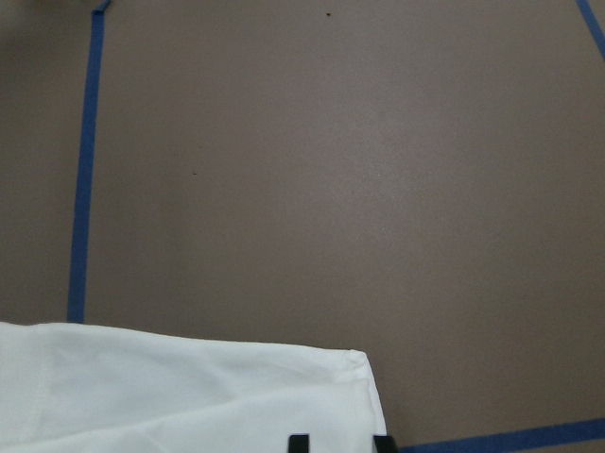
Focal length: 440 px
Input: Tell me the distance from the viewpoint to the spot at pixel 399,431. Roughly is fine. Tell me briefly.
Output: Approximately 0.24 meters.
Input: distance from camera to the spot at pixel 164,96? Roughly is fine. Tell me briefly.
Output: About 0.32 meters from the camera.
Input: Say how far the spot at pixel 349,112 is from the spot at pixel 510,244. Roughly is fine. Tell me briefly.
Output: Somewhere around 0.14 meters.
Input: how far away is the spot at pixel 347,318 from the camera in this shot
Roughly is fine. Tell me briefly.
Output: About 0.26 meters.
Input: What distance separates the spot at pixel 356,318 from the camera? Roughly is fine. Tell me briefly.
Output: 0.26 meters, roughly.
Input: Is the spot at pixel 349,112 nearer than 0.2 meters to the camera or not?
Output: Nope
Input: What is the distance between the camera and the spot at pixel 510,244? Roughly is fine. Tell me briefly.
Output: Looks like 0.28 meters.
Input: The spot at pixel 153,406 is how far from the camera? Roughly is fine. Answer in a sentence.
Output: Its depth is about 0.24 meters.
